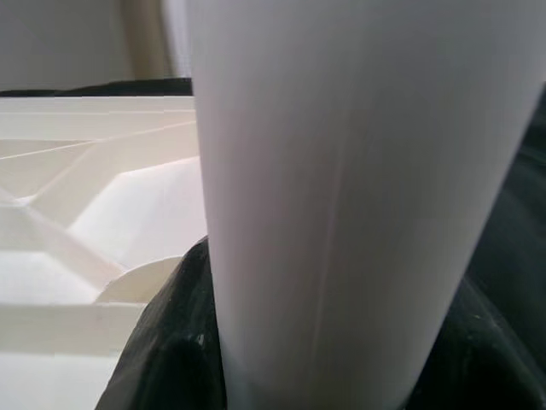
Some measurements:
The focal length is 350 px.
Q: distance between point [369, 149] and point [240, 367] in inches? Somewhere around 1.7 in.
How far do you reckon point [350, 67] is from point [268, 379] in inches? 2.0 in or so.
Camera distance of point [176, 281] in inches? Roughly 2.6 in.
Where along the depth axis is point [350, 67], counting from the camera in inches? I'd say 1.7 in.
distance camera point [240, 367]
Report lengths in inches. I'd estimate 2.4 in.
At what distance from the camera does point [268, 379] appear in inches? Approximately 2.3 in.
Let me know the depth of point [358, 131]. Report lengths in inches. It's about 1.9 in away.
